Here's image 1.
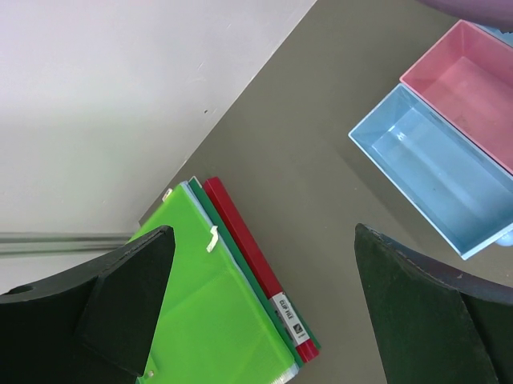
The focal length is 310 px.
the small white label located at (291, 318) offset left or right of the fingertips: right by 1.6 in
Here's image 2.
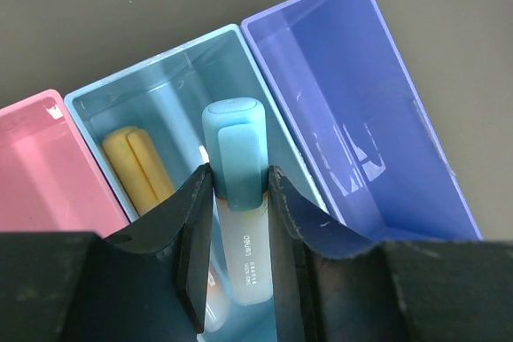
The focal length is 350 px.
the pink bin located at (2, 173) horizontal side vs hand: left
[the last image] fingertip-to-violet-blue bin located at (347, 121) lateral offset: right by 2.8 in
